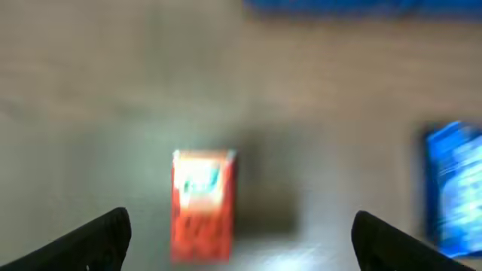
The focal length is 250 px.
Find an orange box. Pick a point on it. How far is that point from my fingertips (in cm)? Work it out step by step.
Where the fingertips would meet: pixel (236, 226), depth ≈ 9.6 cm
Orange box: pixel (203, 168), depth ≈ 15.4 cm
Forward = object depth - fingertip depth = 15.4 - 9.6 = 5.8 cm
Right of the fingertips ≈ -2.0 cm
Down from the fingertips ≈ -1.5 cm
Distance = √(forward² + right² + down²) = √(5.8² + (-2.0)² + (-1.5)²) = 6.3 cm
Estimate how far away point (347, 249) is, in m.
0.161
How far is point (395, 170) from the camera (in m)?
0.167
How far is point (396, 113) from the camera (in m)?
0.171
